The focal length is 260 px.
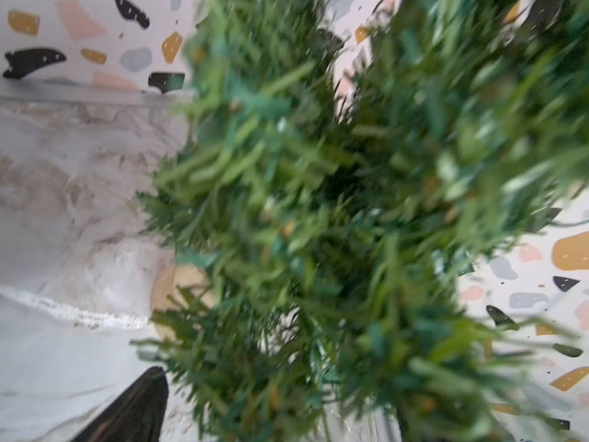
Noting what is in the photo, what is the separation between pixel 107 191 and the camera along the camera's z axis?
242 millimetres

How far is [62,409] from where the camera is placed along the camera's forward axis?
158 mm

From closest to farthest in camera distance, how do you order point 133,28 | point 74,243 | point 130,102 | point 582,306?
point 74,243, point 133,28, point 130,102, point 582,306

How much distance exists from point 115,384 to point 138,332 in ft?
0.123

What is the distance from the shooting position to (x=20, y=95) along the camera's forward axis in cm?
23.5

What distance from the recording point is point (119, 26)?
0.270 metres

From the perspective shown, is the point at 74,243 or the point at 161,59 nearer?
the point at 74,243

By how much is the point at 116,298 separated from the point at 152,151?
0.547 feet

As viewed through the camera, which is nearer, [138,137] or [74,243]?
[74,243]

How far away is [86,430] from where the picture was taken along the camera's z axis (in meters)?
0.059

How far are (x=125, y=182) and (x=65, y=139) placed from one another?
0.061m

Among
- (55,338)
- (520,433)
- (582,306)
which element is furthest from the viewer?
(520,433)

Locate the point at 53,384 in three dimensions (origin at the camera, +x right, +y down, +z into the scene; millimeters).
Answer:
(-163, 103, 160)

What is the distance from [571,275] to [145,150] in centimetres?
57.6

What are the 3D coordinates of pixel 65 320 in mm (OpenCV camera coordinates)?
(-170, 69, 179)

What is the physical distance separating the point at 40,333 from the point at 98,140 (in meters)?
0.180

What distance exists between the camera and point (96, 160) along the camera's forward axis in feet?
0.817

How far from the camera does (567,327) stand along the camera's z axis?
1.261 ft

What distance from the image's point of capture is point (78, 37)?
0.831 ft

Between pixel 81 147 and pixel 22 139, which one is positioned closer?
pixel 22 139

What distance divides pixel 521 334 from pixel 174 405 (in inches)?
19.54

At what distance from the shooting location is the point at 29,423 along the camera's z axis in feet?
0.476

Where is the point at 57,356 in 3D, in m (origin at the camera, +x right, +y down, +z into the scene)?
(-0.167, 0.089, 0.167)
